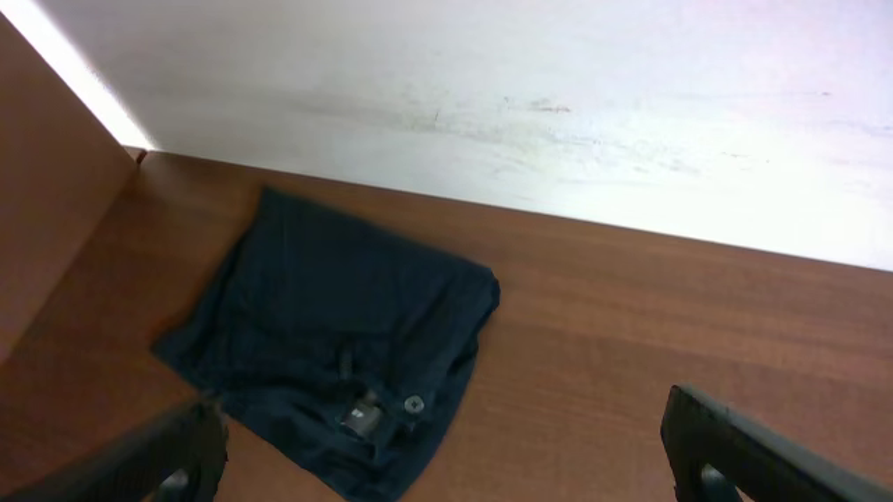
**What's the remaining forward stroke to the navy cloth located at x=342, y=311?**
approx. 32.6 centimeters

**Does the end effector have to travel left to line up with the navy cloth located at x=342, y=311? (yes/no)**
yes

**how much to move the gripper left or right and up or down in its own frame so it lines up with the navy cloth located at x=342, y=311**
left 11.0 centimeters, then down 19.1 centimeters

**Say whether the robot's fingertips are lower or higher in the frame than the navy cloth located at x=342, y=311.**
lower

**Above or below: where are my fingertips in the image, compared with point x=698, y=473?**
above

